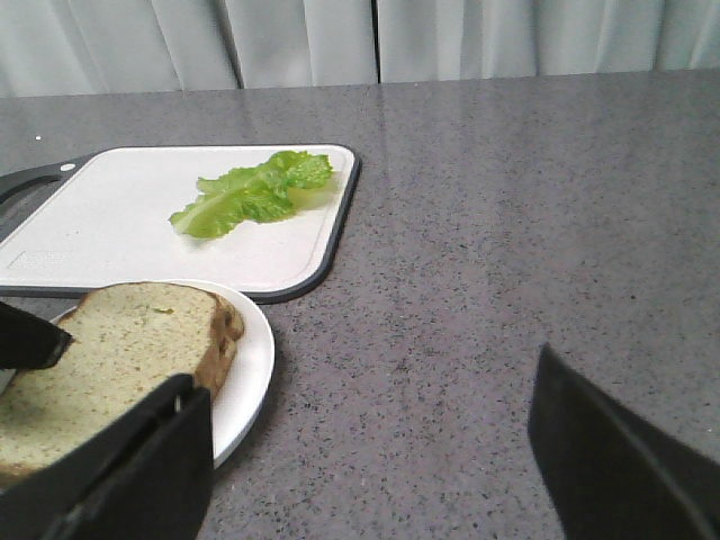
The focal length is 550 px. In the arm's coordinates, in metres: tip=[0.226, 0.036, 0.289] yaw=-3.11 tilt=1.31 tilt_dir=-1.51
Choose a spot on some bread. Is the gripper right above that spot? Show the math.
Bread: at (138, 334)
Where the gripper would land: below the image
Gap right in the image ≈ -0.157 m
Gap up in the image ≈ 0.175 m
Image right, in the arm's axes = (cos(yaw), sin(yaw)) = (cos(-3.11), sin(-3.11)) = (-1.000, -0.032)
Image up, in the arm's axes = (-sin(yaw), cos(yaw)) = (0.032, -1.000)
Move = gap right × image right + gap up × image up = -0.157 × (-1.000, -0.032) + 0.175 × (0.032, -1.000) = (0.163, -0.170) m
Goal = tip + move = (0.226, 0.036) + (0.163, -0.170) = (0.389, -0.134) m
Length of the move = √(0.163² + (-0.170)²) = 0.236 m
Lined up (within 0.02 m)? 0.236 ≥ 0.02, so no
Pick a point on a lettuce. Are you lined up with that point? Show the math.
Lettuce: at (253, 194)
Where the gripper would land: below the image
Gap right in the image ≈ -0.116 m
Gap up in the image ≈ 0.367 m
Image right, in the arm's axes = (cos(yaw), sin(yaw)) = (cos(-3.11), sin(-3.11)) = (-1.000, -0.032)
Image up, in the arm's axes = (-sin(yaw), cos(yaw)) = (0.032, -1.000)
Move = gap right × image right + gap up × image up = -0.116 × (-1.000, -0.032) + 0.367 × (0.032, -1.000) = (0.128, -0.363) m
Goal = tip + move = (0.226, 0.036) + (0.128, -0.363) = (0.354, -0.327) m
Length of the move = √(0.128² + (-0.363)²) = 0.385 m
Lined up (within 0.02 m)? 0.385 ≥ 0.02, so no
